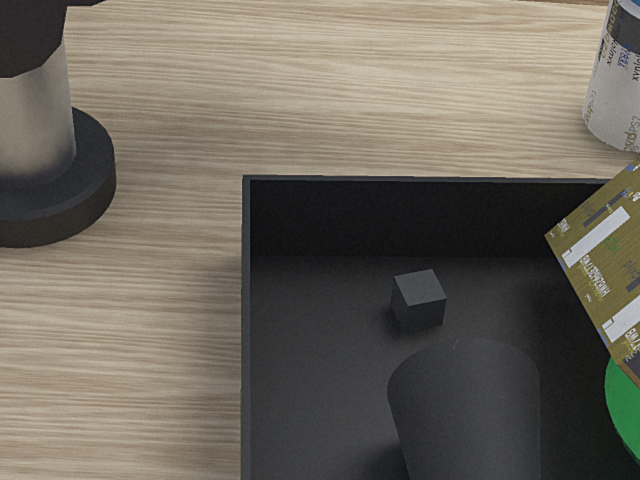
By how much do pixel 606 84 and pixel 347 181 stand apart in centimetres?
24.2

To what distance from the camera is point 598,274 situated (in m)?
0.773

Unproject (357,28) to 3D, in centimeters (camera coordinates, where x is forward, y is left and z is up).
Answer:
(111.3, -3.2, 17.9)

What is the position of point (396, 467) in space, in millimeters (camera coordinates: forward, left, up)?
(797, -46, -138)

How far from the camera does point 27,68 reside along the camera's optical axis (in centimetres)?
81.2

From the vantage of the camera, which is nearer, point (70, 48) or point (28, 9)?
point (28, 9)

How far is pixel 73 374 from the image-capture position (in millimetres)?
838

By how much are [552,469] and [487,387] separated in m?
0.101

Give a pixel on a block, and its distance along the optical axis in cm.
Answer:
(418,300), 85.7 cm

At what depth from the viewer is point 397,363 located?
2.803 ft

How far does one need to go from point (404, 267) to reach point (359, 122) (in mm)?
160

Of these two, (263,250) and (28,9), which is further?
(263,250)

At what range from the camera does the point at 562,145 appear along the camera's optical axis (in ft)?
3.346

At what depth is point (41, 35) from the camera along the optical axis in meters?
0.795

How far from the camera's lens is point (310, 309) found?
2.898 feet

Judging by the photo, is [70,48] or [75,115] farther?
[70,48]

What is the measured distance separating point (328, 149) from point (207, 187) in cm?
10.1

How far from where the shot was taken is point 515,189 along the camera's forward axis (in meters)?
0.880
